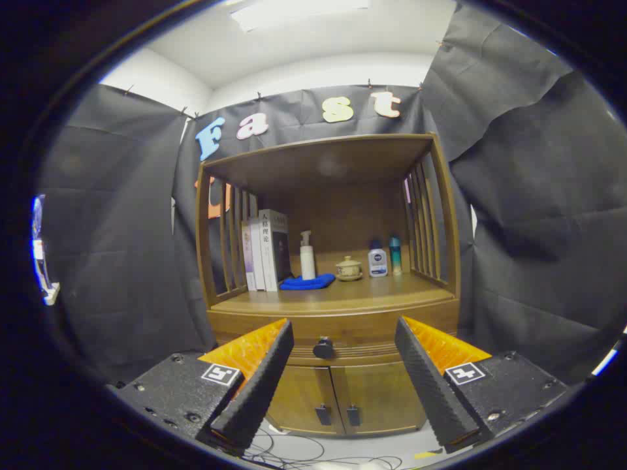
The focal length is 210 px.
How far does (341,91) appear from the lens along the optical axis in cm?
118.4

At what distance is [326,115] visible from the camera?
117.1cm

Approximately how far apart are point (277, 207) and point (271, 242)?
0.725ft

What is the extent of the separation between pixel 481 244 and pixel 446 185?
759 mm

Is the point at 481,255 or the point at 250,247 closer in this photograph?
the point at 250,247

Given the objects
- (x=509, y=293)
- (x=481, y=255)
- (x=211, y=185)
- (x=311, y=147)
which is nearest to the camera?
(x=311, y=147)

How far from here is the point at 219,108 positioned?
1.27m

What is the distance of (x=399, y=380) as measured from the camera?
0.32m

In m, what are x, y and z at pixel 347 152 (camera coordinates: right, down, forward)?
(0.075, -0.227, 0.462)

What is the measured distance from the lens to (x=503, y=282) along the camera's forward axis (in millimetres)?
602

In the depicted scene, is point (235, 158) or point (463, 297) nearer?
point (235, 158)

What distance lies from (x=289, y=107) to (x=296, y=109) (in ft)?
0.22

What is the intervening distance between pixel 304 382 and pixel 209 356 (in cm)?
41.4

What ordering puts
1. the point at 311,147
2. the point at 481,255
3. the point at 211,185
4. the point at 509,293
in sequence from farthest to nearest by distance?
the point at 211,185 > the point at 481,255 > the point at 509,293 > the point at 311,147

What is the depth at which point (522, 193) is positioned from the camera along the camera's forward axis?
1.495 ft

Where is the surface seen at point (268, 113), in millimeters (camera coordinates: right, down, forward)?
(-358, -974, 1226)

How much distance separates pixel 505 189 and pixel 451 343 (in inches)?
34.66

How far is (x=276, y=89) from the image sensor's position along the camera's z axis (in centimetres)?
127.9

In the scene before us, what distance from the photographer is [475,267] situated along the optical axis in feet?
2.74

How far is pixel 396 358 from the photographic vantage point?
1.078 ft

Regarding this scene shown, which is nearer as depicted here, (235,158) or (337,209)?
(235,158)

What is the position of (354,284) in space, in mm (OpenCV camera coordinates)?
(117, 166, 584)

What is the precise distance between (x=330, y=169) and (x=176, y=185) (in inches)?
45.36
